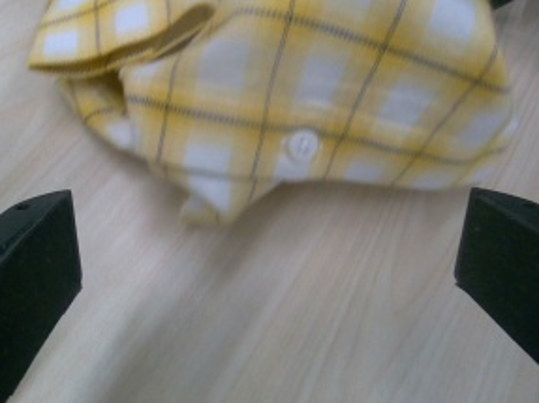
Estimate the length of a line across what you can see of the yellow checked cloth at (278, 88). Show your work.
Real size ≈ 16.0 cm
Edges: (62, 88), (508, 88)
Size in pixels = 508 − 62 = 446 px
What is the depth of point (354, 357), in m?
0.144
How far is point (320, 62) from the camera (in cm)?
11.6
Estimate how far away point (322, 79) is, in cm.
11.9
